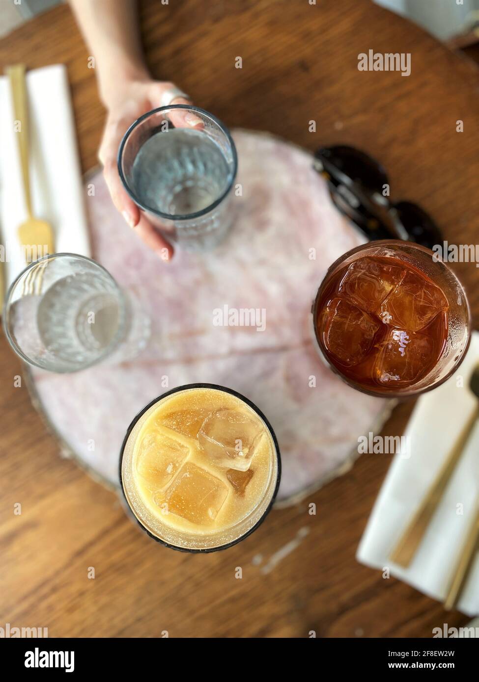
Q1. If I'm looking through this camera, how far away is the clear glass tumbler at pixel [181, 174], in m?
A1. about 0.48 meters

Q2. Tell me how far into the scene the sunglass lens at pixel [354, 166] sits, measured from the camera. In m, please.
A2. about 0.47 meters

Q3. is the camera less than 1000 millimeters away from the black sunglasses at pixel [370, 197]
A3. yes

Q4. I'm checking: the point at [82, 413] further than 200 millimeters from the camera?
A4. yes

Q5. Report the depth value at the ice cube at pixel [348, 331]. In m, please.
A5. about 0.43 meters

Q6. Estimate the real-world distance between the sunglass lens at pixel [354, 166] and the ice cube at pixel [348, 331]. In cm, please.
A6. about 13 centimeters

